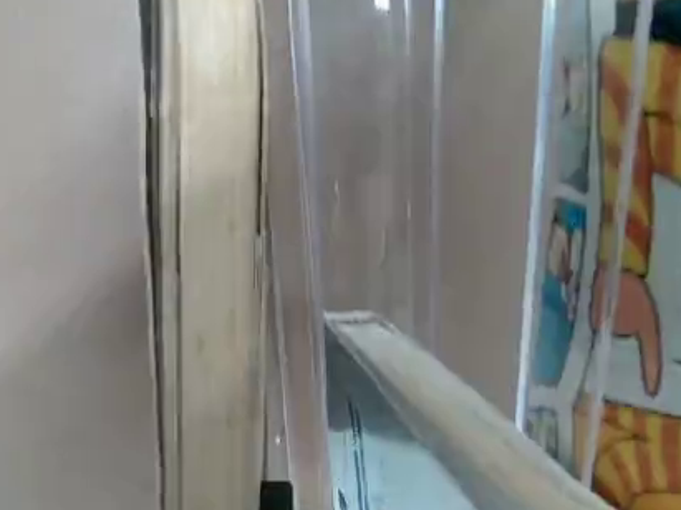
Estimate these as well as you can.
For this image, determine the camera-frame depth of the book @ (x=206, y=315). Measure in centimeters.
Approximately 8.0 centimeters.
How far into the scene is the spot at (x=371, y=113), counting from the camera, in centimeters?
Approximately 31.5 centimeters.
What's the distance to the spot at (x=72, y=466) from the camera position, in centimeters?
Approximately 35.1 centimeters.
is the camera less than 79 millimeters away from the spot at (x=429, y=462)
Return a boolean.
False
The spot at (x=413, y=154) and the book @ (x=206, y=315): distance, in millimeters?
Approximately 255 millimeters.
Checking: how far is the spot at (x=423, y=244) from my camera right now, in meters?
Approximately 0.339 meters.
